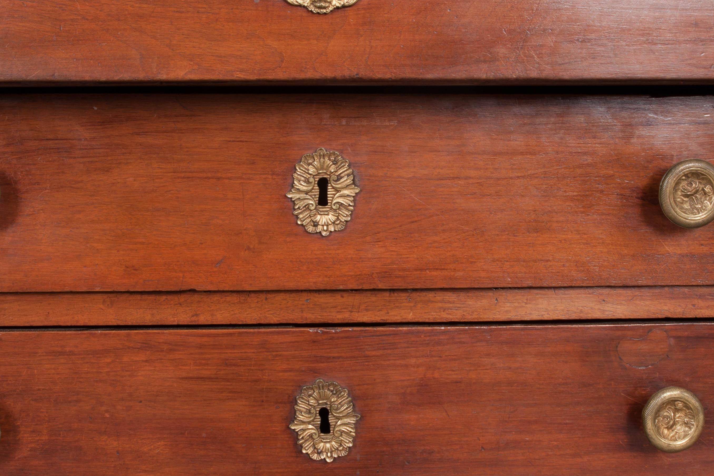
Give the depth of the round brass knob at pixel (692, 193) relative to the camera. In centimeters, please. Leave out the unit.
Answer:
60.9
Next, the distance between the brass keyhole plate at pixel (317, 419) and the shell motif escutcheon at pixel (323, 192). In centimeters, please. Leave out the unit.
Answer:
18.6
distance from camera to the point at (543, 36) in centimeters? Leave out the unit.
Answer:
57.3
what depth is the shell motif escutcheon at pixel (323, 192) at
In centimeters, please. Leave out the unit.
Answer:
63.8
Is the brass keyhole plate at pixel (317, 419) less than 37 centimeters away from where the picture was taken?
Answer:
no
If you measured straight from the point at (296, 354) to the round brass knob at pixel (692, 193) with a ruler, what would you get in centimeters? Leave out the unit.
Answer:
33.7
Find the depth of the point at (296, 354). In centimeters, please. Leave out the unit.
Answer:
64.4
